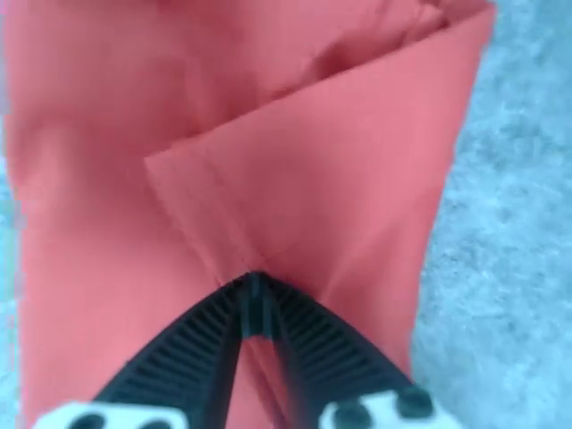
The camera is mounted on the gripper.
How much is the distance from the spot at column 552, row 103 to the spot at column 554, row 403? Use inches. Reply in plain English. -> The distance of the spot at column 552, row 103 from the spot at column 554, row 403 is about 4 in.
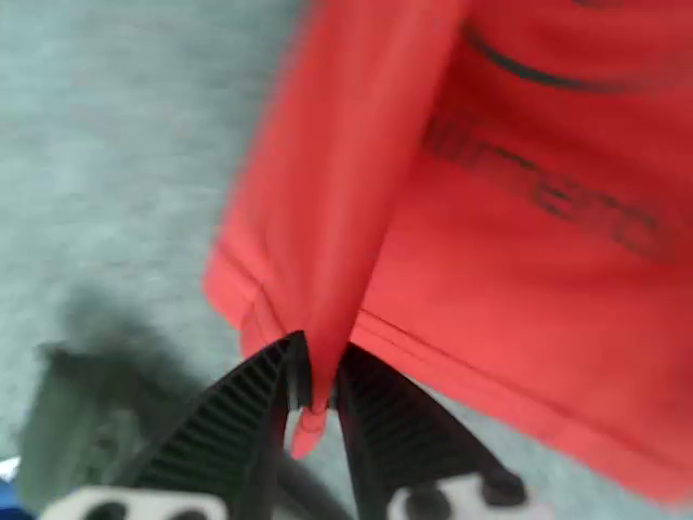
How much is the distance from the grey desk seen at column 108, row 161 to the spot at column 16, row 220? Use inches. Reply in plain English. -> The distance of the grey desk seen at column 108, row 161 from the spot at column 16, row 220 is about 2 in.
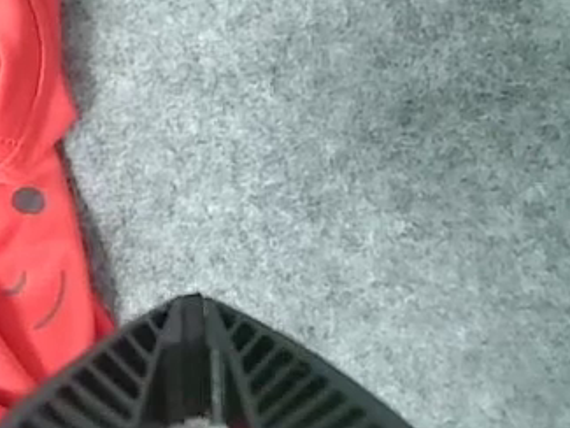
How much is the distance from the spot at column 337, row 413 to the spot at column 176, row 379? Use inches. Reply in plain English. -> The distance of the spot at column 337, row 413 from the spot at column 176, row 379 is about 1 in.
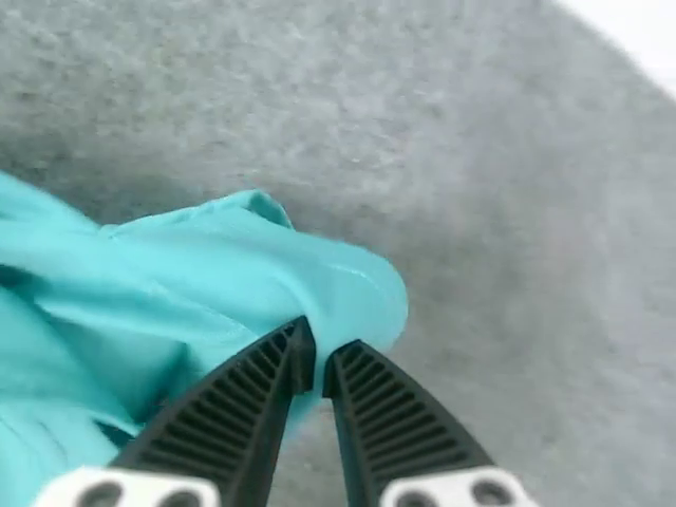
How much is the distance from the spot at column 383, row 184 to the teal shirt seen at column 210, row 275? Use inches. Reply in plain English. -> The distance of the spot at column 383, row 184 from the teal shirt seen at column 210, row 275 is about 5 in.
